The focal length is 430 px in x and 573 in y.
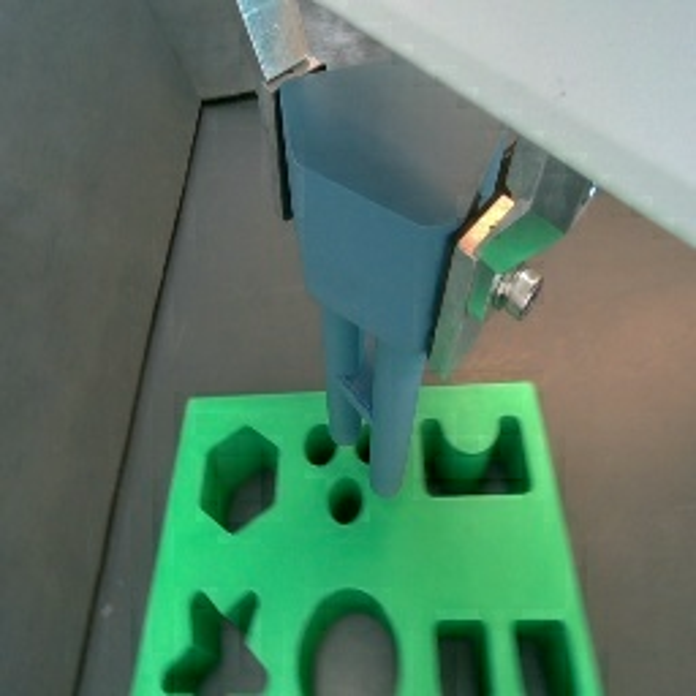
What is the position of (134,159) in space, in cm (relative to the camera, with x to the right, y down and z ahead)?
(-21.0, -14.7, 43.1)

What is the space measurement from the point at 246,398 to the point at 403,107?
7.69 inches

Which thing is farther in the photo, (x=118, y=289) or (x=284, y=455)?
(x=118, y=289)

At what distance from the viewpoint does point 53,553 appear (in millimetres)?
277

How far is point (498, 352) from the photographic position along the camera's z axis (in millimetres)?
343

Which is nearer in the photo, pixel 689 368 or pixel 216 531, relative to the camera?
pixel 216 531

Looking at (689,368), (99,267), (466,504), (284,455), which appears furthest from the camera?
(99,267)

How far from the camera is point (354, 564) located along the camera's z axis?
9.23 inches

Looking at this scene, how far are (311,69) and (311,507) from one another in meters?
0.178

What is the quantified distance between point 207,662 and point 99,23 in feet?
1.598

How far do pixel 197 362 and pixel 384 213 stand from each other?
29.1 centimetres

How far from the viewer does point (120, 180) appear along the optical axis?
16.15 inches

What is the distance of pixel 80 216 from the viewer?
36.8 cm

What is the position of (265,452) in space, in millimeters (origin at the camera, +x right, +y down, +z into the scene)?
(-52, 53, 295)

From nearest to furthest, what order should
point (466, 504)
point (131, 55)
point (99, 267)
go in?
point (466, 504) → point (99, 267) → point (131, 55)

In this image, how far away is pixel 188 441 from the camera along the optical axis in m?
0.279

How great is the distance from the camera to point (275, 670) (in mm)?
216

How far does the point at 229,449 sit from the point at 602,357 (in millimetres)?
287

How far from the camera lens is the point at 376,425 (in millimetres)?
184

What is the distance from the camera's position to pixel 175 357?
374mm

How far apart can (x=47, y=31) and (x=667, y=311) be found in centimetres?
58.7

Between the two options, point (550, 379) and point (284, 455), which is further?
point (550, 379)

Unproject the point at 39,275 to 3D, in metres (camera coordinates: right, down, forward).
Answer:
(-0.233, -0.044, 0.327)
